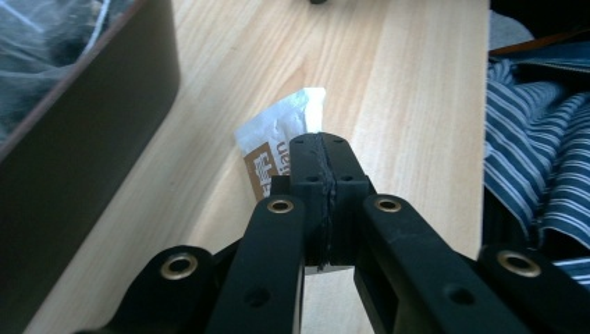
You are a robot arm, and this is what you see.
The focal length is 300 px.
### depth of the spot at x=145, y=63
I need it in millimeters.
It's about 101mm away.

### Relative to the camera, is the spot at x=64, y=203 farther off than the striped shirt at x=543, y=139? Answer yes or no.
no

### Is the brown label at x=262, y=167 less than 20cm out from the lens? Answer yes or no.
yes

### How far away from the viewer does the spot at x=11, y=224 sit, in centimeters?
About 7.1cm from the camera.

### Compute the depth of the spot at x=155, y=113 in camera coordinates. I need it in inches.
Estimated at 5.0in.

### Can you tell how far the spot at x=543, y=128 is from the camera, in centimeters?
22.5cm.

